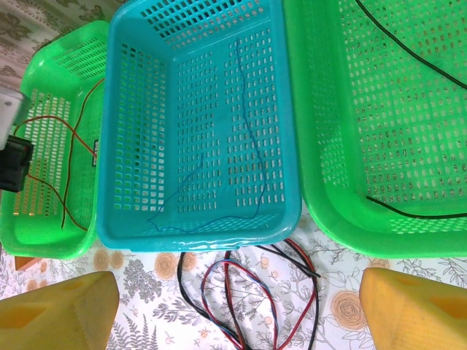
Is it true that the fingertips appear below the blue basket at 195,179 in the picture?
Yes
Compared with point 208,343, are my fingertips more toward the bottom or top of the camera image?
Top
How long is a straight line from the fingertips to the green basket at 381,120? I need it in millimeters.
291 mm
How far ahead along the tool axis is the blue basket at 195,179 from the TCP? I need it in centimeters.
31 cm
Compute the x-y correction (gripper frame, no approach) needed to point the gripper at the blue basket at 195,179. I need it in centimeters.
Left 6 cm, down 11 cm
